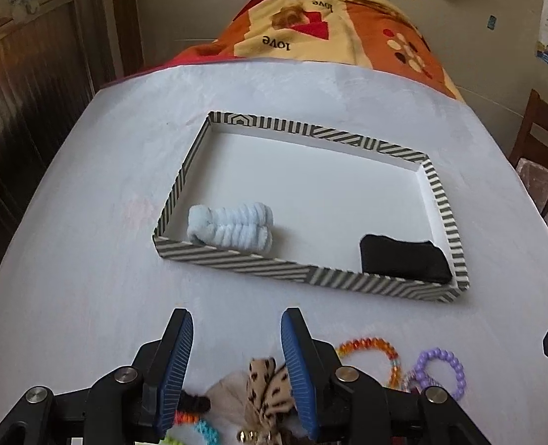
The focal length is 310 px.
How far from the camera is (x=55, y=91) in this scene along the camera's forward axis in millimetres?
452

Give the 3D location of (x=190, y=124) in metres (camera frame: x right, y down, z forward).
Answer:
(-0.124, -0.150, 0.434)

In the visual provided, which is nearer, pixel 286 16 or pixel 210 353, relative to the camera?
pixel 210 353

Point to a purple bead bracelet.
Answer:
(441,369)

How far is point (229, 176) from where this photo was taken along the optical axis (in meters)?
0.372

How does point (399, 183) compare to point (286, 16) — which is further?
point (286, 16)

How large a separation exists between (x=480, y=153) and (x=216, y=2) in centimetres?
72.1

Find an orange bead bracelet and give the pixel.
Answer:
[369,344]

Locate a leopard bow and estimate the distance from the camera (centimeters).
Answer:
(269, 421), 19.2 centimeters

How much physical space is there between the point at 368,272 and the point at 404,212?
138 millimetres

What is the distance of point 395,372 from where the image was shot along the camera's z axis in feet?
0.798

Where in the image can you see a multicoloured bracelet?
(202,440)

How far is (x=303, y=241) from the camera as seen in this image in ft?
1.070

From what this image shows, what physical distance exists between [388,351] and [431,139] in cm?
40.3

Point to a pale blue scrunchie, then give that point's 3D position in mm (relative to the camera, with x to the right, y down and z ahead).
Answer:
[232,228], at (-39, 6, 282)

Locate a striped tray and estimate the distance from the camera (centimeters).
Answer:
(287, 265), 26.7 centimeters

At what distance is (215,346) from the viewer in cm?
24.3

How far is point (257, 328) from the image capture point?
0.259 metres

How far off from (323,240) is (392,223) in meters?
0.103

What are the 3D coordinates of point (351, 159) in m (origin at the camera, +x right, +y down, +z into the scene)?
(0.114, -0.092, 0.430)

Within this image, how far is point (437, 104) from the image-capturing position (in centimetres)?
51.9

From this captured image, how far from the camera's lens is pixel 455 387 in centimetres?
23.9

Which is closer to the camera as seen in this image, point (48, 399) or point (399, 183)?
point (48, 399)
